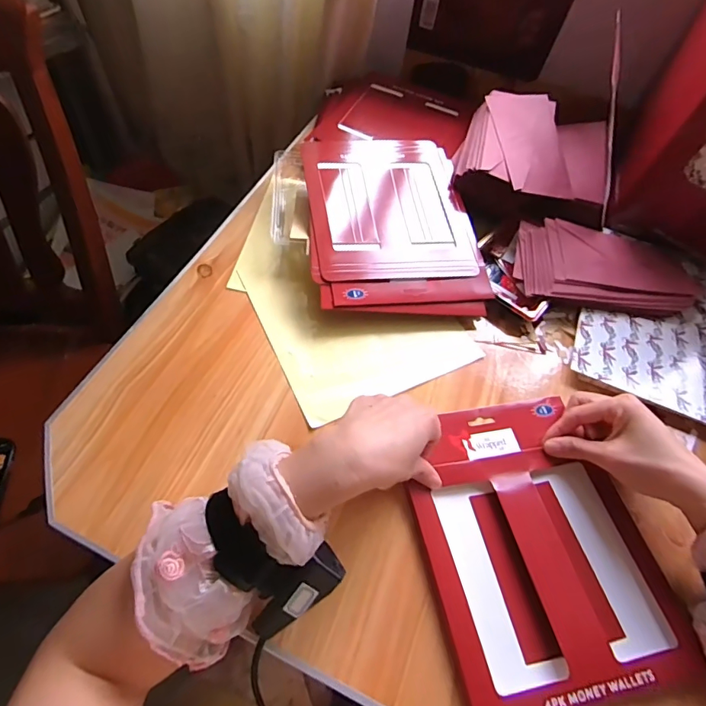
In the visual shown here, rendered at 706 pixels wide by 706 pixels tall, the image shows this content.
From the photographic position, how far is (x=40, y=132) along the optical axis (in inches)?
20.97

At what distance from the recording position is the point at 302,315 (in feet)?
1.700

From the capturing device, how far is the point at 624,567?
0.415m

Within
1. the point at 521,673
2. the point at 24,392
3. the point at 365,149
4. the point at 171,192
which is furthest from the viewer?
the point at 171,192

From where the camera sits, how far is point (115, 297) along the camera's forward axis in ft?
2.488

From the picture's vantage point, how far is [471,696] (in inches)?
13.66

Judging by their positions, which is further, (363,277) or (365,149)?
(365,149)

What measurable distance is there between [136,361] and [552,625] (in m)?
0.433

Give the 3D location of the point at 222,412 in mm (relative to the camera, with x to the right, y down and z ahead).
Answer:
(-129, 56, 437)

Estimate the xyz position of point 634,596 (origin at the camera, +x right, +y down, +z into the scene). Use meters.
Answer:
(0.232, 0.199, 0.406)

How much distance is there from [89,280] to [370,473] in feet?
2.033

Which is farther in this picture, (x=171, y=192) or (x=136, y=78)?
(x=171, y=192)

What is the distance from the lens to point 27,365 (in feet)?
2.508

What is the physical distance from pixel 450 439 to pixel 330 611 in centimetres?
18.7

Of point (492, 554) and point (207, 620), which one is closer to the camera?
point (207, 620)

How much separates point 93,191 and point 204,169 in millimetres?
274

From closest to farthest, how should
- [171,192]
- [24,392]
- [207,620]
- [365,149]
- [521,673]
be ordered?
[207,620]
[521,673]
[365,149]
[24,392]
[171,192]

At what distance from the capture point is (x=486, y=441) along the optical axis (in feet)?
1.517

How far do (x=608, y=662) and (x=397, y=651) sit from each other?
15.5 centimetres

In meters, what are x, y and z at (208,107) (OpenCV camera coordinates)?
(-0.334, -0.568, 0.967)

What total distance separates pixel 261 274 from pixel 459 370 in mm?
254

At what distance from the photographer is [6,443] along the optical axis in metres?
0.687

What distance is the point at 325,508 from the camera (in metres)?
0.317
